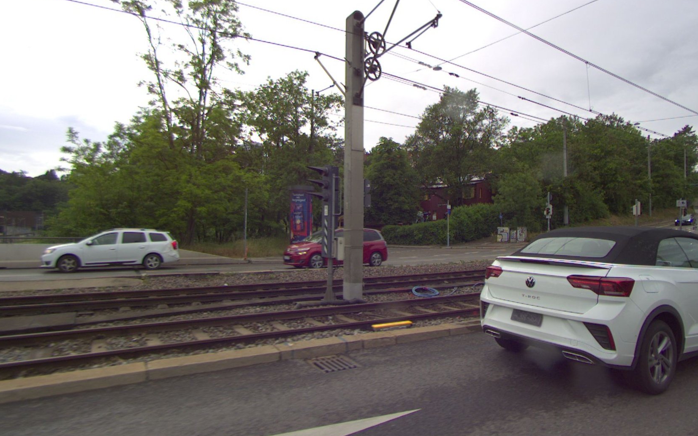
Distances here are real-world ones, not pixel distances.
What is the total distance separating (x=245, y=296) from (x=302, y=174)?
24.0 m

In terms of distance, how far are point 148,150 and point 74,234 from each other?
539cm

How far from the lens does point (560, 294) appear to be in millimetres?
3259

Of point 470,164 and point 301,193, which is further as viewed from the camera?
point 470,164

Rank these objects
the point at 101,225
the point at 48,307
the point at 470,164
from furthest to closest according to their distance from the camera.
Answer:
1. the point at 470,164
2. the point at 101,225
3. the point at 48,307

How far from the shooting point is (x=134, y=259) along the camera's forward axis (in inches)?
620

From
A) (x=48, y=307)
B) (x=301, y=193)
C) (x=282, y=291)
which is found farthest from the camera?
(x=301, y=193)

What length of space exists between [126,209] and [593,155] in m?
51.9

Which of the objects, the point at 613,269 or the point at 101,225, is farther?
the point at 101,225

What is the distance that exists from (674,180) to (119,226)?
81.9 metres

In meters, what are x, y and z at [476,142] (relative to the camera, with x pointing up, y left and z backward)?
(8.32, -14.66, -47.65)

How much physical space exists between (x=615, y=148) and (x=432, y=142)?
26071mm

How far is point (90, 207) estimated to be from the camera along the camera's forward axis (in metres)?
19.3

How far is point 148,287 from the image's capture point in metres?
11.1

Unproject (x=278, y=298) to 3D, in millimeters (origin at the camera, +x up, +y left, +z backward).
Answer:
(-1717, 1571, -9240)

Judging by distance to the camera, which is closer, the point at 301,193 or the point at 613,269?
the point at 613,269

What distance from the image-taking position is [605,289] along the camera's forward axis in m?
3.42

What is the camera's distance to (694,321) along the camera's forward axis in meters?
4.15

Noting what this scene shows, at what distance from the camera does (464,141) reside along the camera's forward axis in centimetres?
4833

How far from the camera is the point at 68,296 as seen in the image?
9.88m

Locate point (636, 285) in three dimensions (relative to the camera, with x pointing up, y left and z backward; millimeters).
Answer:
(-578, -2569, -3632)

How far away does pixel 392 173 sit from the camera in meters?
47.9

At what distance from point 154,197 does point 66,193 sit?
4.00 meters
